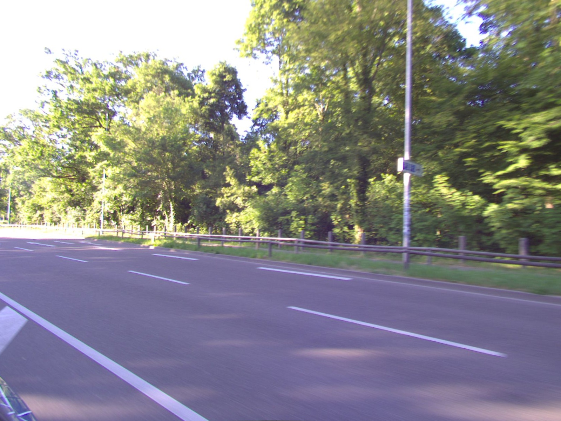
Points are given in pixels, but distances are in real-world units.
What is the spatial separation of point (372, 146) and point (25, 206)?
55.8 metres

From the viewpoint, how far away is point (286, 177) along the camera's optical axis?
24161 mm

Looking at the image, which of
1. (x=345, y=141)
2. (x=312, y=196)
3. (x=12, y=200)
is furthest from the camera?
(x=12, y=200)

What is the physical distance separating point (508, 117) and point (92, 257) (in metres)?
15.1

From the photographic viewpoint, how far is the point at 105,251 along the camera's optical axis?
51.9 ft

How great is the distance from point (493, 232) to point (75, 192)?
2203 inches

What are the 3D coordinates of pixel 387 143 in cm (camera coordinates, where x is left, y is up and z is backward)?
(-405, 247, -1337)

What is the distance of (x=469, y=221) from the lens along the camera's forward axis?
39.5ft

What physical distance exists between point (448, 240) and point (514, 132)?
465 centimetres

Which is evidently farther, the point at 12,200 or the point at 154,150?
the point at 12,200

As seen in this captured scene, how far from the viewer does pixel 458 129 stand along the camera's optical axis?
1243cm

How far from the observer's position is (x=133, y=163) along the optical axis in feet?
82.9

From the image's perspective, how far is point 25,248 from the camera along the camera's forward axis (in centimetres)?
1677

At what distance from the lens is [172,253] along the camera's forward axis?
15.1 meters

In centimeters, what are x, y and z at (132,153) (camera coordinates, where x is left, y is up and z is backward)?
(1141, 425, -2669)

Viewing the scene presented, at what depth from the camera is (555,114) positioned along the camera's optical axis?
9.77m

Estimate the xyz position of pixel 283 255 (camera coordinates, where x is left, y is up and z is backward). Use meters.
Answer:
(-0.09, -1.50, -11.87)

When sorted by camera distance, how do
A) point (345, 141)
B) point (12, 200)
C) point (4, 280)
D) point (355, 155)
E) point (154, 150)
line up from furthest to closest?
point (12, 200)
point (154, 150)
point (345, 141)
point (355, 155)
point (4, 280)

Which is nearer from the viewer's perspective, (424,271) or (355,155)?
(424,271)

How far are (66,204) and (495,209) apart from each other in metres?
53.8

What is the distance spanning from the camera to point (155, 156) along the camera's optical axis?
28193 mm

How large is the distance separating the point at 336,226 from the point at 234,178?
784 cm

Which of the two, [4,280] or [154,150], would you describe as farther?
[154,150]
